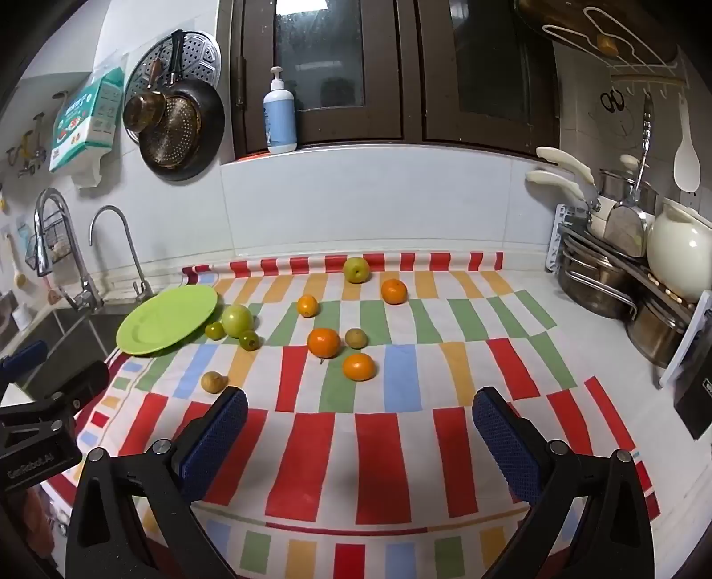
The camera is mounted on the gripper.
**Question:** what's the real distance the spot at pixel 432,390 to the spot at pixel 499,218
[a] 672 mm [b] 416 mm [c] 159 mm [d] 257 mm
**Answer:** b

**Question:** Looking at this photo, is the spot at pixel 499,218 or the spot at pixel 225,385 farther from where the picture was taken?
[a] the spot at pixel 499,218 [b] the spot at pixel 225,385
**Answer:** a

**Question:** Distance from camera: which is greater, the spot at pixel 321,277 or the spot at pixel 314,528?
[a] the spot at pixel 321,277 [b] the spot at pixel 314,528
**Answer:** a

